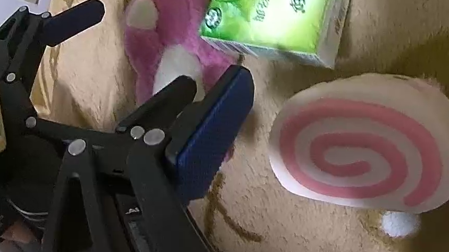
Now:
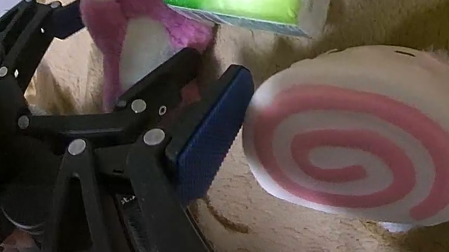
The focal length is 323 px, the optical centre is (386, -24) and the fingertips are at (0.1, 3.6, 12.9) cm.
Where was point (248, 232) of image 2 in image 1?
[261, 241]
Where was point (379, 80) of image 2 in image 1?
[380, 95]
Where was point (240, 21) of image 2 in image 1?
[267, 52]
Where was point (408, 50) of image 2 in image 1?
[403, 76]
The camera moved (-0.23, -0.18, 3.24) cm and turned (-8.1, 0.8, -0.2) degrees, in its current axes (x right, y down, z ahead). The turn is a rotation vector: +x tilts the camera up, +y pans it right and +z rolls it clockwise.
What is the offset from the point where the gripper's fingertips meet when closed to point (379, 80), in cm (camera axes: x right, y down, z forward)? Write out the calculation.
In image 1: (380, 95)
Lens distortion: too large to triangulate
Depth by eye ≈ 8.4 cm
Right of the camera = (x - centre x) * depth / focal length = (379 - 386) * 8.4 / 323 = -0.2 cm
Down from the camera = (y - centre y) * depth / focal length = (80 - (-24)) * 8.4 / 323 = 2.7 cm
From the fingertips = (right, down, depth) - fingertips = (-0.2, 2.7, 8.4) - (0.1, 3.6, 12.9) = (-0.3, -0.9, -4.5) cm
Is that point where the fingertips would close? no
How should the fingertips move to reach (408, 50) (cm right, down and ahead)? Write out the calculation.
In image 1: (403, 76)
Lens distortion: too large to triangulate
Depth by eye ≈ 12.3 cm
Right of the camera = (x - centre x) * depth / focal length = (408 - 386) * 12.3 / 323 = 0.8 cm
Down from the camera = (y - centre y) * depth / focal length = (50 - (-24)) * 12.3 / 323 = 2.8 cm
From the fingertips = (right, down, depth) - fingertips = (0.8, 2.8, 12.3) - (0.1, 3.6, 12.9) = (0.7, -0.8, -0.6) cm
Is that point where the fingertips would close? yes
